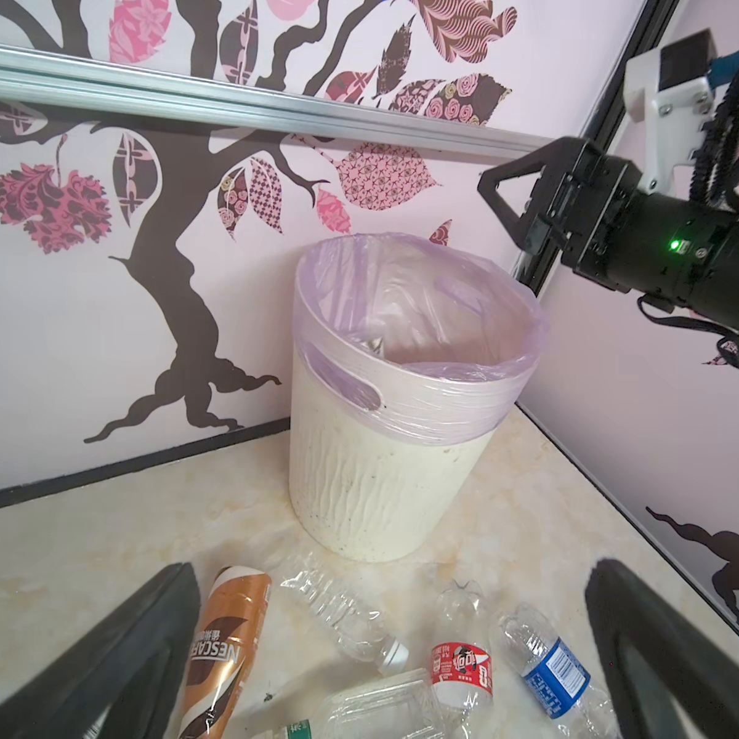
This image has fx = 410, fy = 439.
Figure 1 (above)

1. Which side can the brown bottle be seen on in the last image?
Left
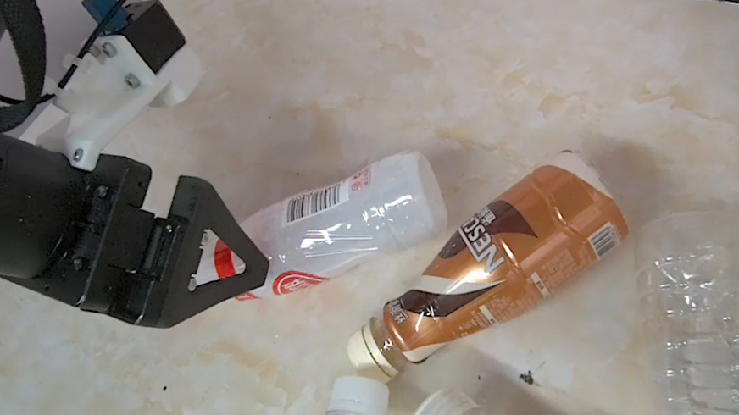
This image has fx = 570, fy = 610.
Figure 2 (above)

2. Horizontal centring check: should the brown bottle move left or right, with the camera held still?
Left
